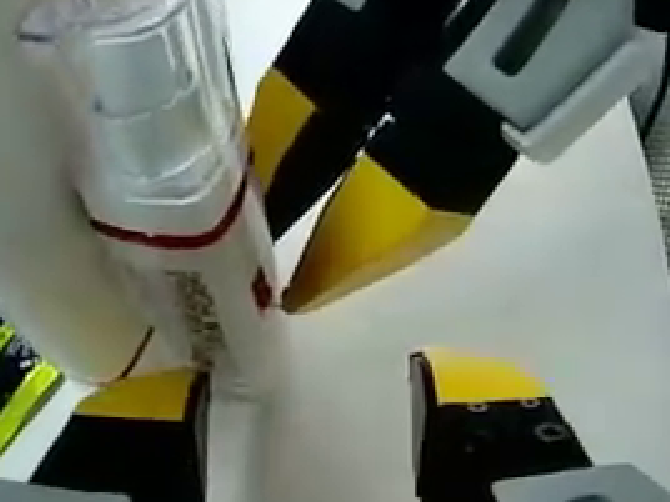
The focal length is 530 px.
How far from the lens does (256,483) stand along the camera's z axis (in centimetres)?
13.8

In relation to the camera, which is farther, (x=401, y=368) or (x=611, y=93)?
(x=401, y=368)

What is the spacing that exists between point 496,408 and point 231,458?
84 mm

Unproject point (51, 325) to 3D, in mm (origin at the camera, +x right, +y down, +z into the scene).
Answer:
(-59, 19, 101)

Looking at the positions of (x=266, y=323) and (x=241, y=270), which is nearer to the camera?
(x=241, y=270)

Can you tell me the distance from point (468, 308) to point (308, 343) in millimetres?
53

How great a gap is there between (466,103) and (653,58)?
3.7 cm

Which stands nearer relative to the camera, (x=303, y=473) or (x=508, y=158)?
(x=508, y=158)

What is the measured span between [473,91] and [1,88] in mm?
83

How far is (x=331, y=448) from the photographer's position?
5.70 inches

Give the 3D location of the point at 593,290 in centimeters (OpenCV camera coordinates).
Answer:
(9.0, 1.8, 17.0)

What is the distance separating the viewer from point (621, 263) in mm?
176

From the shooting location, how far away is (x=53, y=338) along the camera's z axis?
10.4cm

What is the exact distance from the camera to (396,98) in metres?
0.10

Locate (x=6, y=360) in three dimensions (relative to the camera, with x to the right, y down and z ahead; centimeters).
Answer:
(-11.0, 4.5, 15.5)

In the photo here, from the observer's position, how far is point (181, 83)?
73 mm

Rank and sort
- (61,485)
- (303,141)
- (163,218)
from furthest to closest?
(303,141) → (163,218) → (61,485)

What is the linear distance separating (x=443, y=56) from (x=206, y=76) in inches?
1.84

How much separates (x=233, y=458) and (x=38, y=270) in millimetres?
81

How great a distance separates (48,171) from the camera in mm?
82

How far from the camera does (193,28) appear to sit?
0.232ft

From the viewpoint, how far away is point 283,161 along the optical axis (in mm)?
123

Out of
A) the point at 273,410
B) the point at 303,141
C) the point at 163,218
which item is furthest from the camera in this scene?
the point at 273,410
